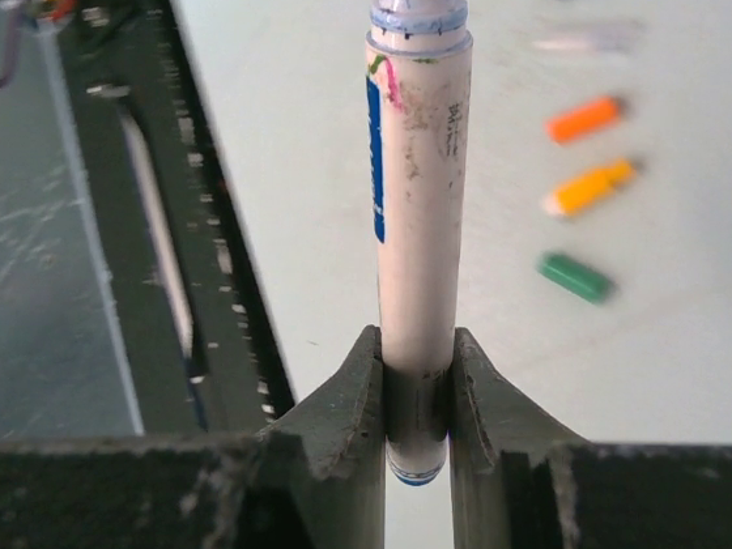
<question>What's the camera depth reading for the spot at pixel (170, 421)? Give it in centimeters.</question>
<answer>40.4 cm</answer>
<question>So is the spot at pixel (601, 326) further from the camera than 20 cm, would you say?</question>
<answer>Yep</answer>
<question>From the camera's point of view, how much farther is the spot at pixel (318, 233) than the spot at pixel (362, 455)? Give it in centimeters.</question>
<answer>26.8 cm</answer>
<question>Determine whether the spot at pixel (547, 83) is located at a distance greater than 17 cm from the camera.</question>
<answer>Yep</answer>
